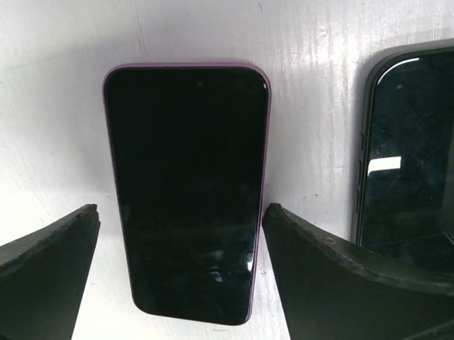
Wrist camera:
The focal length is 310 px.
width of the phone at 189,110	71 mm
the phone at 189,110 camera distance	132 mm
